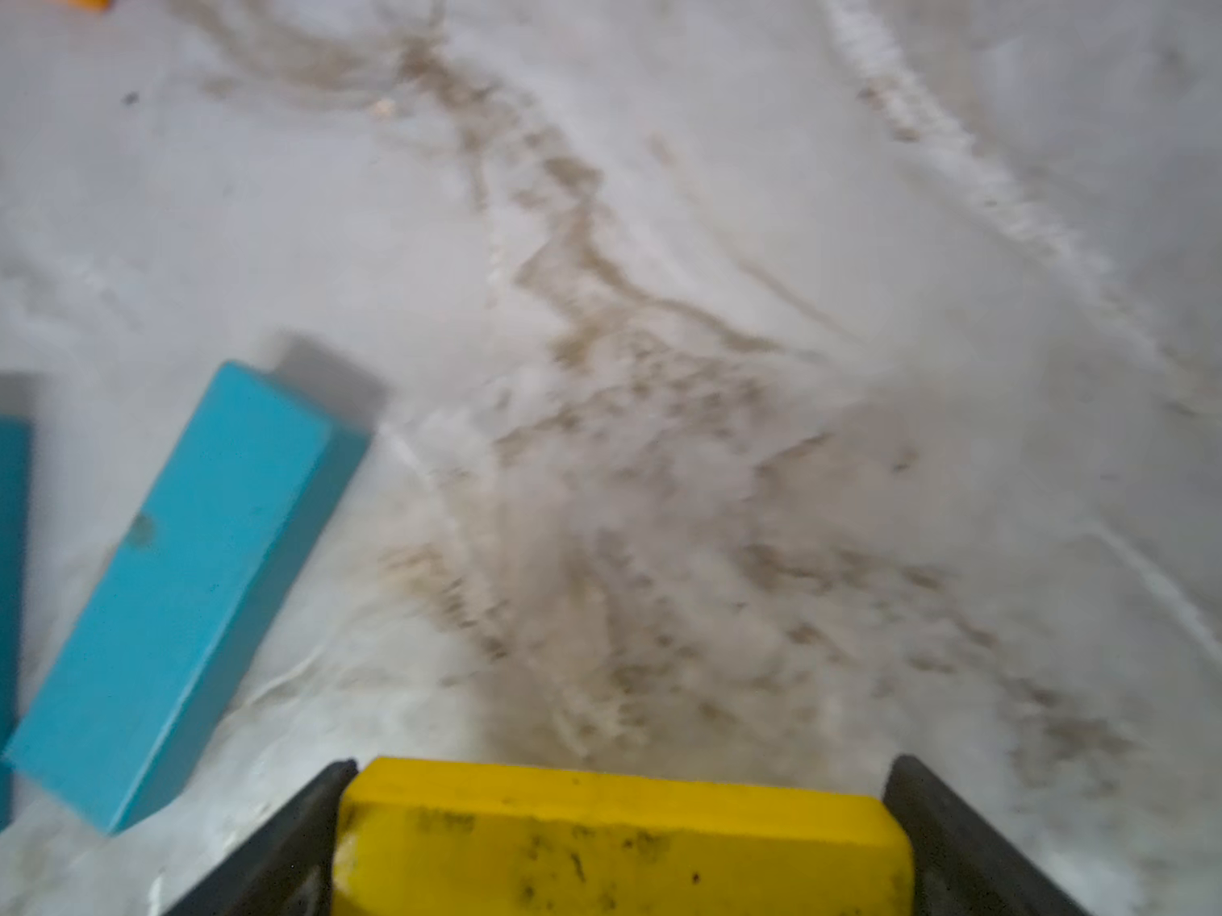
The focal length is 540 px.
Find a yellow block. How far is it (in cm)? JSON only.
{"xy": [493, 864], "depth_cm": 7.5}
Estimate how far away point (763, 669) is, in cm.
11.4
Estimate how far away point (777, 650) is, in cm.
11.4
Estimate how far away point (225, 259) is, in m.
0.129
